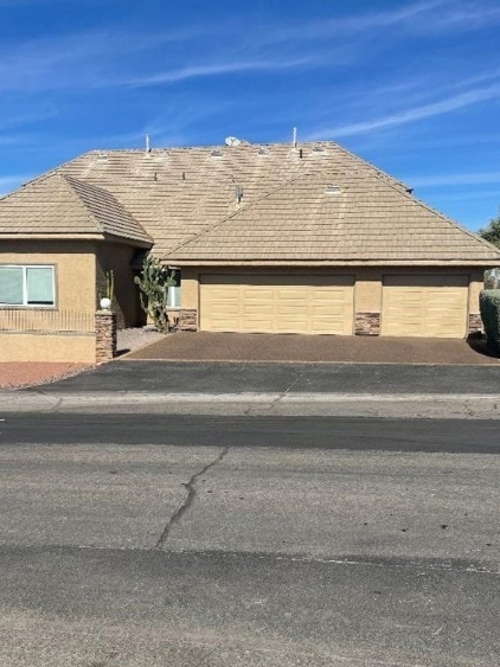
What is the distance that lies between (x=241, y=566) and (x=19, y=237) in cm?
2077

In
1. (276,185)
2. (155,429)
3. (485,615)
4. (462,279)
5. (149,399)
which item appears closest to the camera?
(485,615)

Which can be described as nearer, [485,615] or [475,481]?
[485,615]

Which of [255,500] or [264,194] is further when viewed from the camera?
[264,194]

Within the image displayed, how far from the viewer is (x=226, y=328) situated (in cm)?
2585

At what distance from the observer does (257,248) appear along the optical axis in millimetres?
25337

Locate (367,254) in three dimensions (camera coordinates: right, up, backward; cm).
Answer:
(379, 255, -2469)

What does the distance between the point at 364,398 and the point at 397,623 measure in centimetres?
1034

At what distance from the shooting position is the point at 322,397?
1528 cm

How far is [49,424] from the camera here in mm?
12235

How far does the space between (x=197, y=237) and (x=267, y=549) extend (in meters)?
20.9

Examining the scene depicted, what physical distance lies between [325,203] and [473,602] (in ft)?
76.0

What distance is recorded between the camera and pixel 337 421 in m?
12.5

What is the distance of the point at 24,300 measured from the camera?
24.9 m

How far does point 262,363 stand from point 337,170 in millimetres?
12155

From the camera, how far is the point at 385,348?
2203 centimetres

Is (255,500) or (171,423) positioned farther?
(171,423)

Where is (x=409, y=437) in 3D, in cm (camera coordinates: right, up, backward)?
(225, -148, -1079)

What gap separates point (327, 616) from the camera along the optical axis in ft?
15.7

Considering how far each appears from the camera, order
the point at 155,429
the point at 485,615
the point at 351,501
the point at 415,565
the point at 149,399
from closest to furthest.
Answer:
1. the point at 485,615
2. the point at 415,565
3. the point at 351,501
4. the point at 155,429
5. the point at 149,399

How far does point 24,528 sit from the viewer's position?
652 cm

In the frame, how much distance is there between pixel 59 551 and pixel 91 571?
1.79ft

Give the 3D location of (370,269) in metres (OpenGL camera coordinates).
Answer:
(3.91, 2.08, -24.95)
